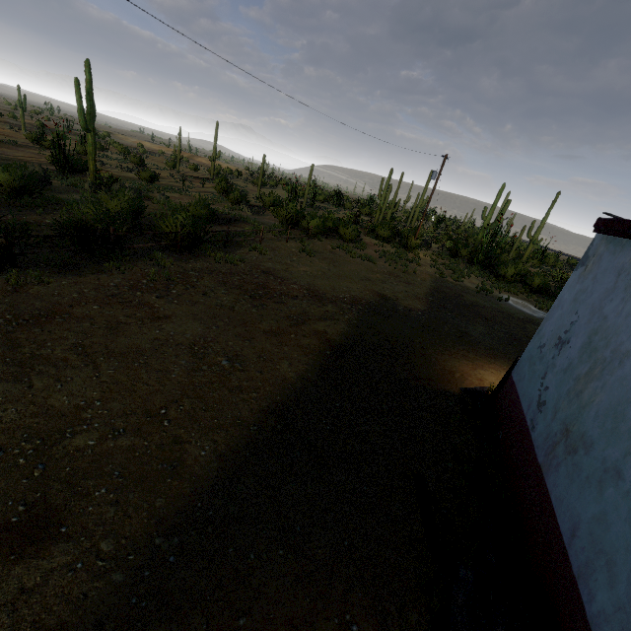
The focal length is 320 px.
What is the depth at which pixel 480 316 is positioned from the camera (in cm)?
1454

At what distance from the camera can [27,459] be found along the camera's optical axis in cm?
371

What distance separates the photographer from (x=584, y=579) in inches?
120

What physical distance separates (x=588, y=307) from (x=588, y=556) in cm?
356

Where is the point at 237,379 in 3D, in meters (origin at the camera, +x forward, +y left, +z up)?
(5.91, 1.47, -1.19)

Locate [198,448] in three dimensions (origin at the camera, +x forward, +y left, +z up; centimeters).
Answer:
(440, 163, -185)

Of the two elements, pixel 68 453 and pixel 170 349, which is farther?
pixel 170 349

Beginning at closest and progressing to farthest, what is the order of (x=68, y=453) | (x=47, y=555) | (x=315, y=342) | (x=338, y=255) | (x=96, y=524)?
(x=47, y=555)
(x=96, y=524)
(x=68, y=453)
(x=315, y=342)
(x=338, y=255)

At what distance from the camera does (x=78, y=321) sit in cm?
653

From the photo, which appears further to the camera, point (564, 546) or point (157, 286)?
point (157, 286)

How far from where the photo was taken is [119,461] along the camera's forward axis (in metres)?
3.97

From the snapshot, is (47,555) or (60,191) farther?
(60,191)

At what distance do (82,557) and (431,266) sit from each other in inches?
964

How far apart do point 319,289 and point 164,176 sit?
1646 inches

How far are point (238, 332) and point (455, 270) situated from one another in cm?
2220

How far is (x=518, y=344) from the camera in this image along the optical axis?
1220 centimetres

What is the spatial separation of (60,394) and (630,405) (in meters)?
7.20

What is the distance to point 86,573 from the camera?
2910 millimetres

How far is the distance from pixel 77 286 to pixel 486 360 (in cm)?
1162

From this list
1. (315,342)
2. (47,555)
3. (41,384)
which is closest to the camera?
(47,555)

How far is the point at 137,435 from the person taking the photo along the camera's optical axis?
4375 millimetres

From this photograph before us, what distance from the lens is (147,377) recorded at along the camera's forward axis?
537 centimetres

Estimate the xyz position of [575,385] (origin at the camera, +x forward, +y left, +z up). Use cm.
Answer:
(450, -370, -99)
